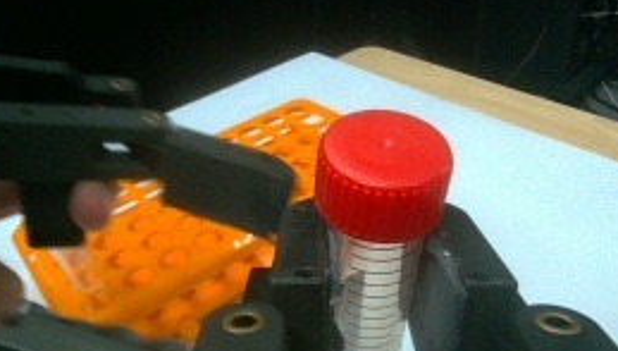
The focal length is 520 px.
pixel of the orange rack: (172, 251)
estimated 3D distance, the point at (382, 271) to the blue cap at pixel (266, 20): not in the image
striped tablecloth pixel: striped tablecloth not found
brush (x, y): brush not found
